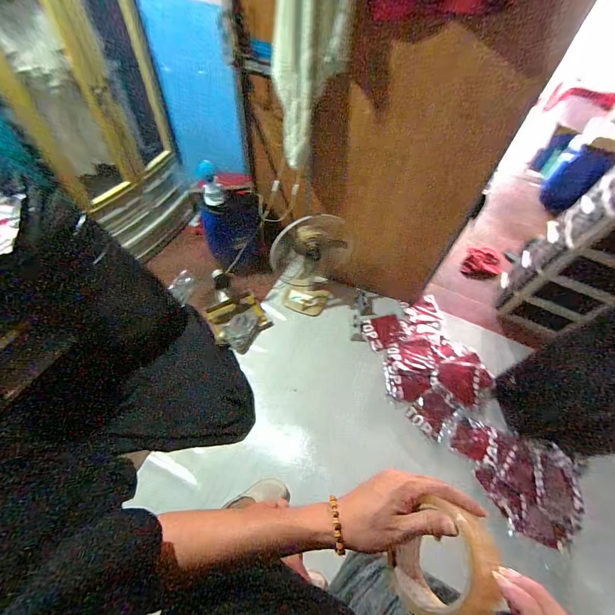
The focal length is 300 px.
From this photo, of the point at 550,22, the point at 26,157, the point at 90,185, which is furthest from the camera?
the point at 90,185

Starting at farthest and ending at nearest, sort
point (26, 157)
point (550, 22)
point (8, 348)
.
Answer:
point (26, 157)
point (8, 348)
point (550, 22)

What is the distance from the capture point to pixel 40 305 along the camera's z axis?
3.478 ft

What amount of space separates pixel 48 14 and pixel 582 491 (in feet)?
8.99

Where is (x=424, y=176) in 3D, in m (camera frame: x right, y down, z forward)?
(0.510, -0.573, 1.319)

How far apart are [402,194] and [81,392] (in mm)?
1603

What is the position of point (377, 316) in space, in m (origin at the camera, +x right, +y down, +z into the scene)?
(0.404, 0.052, 1.747)

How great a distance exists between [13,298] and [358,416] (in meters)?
1.42

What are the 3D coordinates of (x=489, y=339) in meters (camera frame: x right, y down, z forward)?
(1.093, 0.193, 1.815)

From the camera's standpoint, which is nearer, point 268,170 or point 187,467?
point 187,467

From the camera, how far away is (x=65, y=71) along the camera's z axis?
3.843ft

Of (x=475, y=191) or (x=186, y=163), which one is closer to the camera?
(x=475, y=191)

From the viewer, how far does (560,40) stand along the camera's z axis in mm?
848

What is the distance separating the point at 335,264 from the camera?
1.73 metres

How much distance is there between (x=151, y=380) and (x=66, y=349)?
34.7 cm

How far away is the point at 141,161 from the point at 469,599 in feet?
6.37

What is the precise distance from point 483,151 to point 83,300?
1.67 meters

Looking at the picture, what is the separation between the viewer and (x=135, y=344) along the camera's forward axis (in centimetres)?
138.2

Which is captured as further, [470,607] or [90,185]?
[90,185]

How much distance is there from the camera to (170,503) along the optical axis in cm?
119.2

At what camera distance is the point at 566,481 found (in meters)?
1.29

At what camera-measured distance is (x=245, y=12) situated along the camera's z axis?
119.1 centimetres

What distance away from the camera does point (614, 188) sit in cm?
129.9
